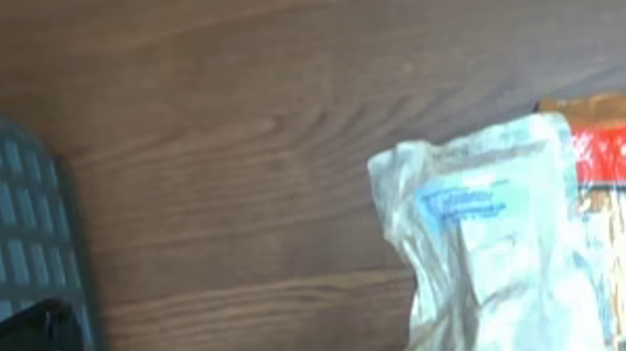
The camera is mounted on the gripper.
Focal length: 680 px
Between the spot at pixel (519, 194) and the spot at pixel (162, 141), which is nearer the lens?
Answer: The spot at pixel (519, 194).
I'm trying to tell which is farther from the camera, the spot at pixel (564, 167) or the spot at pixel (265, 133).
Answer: The spot at pixel (265, 133).
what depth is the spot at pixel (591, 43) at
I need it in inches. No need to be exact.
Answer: 19 in.
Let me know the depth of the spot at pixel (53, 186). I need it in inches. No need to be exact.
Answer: 21 in.
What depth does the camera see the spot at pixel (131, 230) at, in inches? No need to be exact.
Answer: 22 in.
